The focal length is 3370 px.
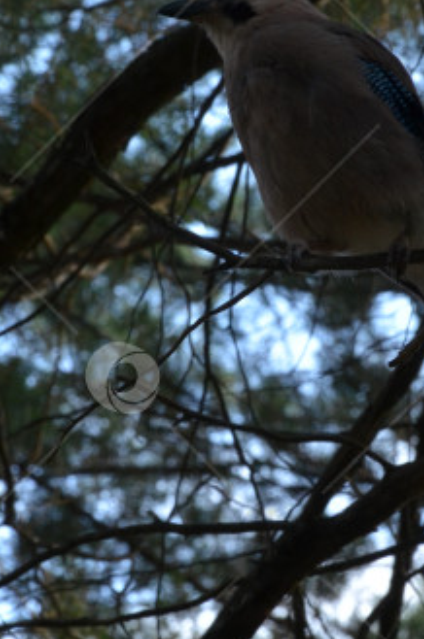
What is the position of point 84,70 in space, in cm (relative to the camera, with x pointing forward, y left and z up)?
(1096, 41, 81)

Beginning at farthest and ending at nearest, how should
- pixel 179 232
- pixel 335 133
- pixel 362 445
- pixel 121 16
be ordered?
pixel 121 16
pixel 335 133
pixel 362 445
pixel 179 232

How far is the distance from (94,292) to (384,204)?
3.85 metres

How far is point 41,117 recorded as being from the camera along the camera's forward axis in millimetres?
10470

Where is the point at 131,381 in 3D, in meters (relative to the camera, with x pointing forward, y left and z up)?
(6.04, 0.14, -0.11)

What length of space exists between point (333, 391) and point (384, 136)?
3336 mm

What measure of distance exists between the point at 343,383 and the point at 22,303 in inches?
50.5

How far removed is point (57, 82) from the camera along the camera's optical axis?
35.1 ft

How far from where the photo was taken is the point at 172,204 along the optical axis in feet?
25.9

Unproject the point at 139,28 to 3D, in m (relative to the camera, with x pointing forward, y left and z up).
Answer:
(10.93, 0.24, 0.95)

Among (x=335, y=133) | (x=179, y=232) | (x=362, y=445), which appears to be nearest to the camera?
(x=179, y=232)

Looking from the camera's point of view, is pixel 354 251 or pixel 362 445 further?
pixel 354 251

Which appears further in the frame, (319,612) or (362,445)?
(319,612)

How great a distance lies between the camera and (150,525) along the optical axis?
661cm

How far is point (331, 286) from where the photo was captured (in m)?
11.6

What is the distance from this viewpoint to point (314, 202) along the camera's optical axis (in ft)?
26.9

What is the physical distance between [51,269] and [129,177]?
7.74 feet

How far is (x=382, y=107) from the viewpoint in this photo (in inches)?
329

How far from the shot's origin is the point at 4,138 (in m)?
10.6

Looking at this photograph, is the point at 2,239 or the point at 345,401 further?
the point at 345,401

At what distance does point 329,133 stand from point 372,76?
1.55 ft

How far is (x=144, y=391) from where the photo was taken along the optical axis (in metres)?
5.73

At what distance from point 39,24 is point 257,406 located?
1.61m
